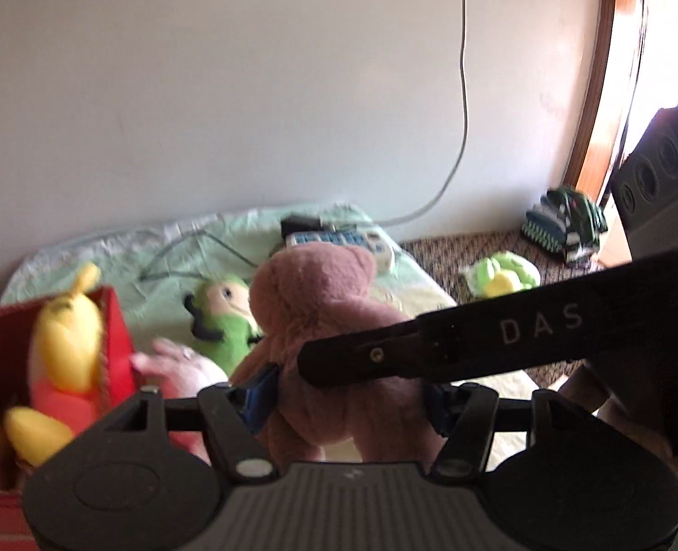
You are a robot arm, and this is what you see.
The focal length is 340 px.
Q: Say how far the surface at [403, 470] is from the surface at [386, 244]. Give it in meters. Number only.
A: 0.518
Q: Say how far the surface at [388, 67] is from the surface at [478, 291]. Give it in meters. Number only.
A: 0.552
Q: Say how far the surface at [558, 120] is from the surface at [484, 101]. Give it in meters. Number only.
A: 0.408
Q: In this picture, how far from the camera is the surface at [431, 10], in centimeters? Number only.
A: 58.1
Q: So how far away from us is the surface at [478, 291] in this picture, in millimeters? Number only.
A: 752
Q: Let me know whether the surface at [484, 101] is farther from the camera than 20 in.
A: Yes
